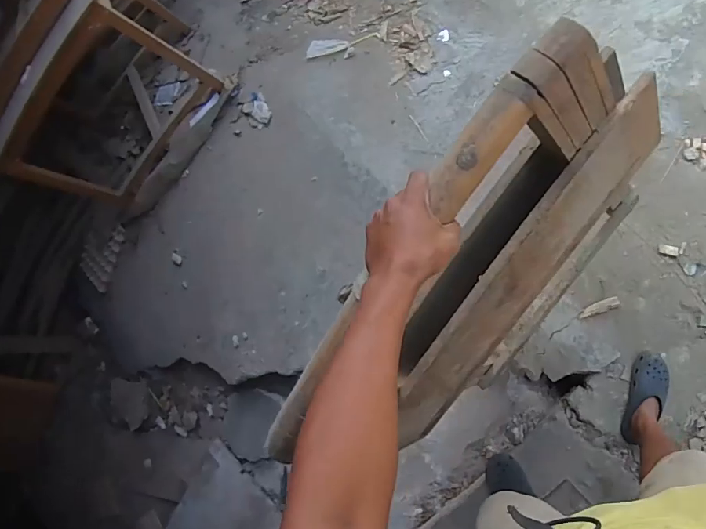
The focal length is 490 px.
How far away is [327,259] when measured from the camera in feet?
5.131

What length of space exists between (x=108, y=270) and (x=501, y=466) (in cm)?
183.7

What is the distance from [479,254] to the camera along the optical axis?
0.657 meters

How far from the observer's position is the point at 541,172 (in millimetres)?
620

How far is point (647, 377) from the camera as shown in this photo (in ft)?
3.410

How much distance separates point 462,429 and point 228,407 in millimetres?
983

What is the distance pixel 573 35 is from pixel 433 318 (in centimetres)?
42.6

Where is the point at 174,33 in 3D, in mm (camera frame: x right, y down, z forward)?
(-956, -1121, 2123)

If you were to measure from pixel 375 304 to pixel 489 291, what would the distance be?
0.300 meters

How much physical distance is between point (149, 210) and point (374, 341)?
1.840m

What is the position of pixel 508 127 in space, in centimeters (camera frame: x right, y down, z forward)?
(14.8, -14.0, 46.1)

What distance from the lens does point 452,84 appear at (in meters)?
1.511

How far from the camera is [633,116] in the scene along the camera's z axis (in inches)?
23.24

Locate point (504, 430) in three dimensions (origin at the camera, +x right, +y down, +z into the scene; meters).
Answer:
(0.405, 0.459, 1.248)

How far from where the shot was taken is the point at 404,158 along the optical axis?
1504 mm

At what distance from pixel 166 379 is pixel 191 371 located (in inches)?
6.85

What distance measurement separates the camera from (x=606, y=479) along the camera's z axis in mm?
1077

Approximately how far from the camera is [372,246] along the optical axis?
19.55 inches
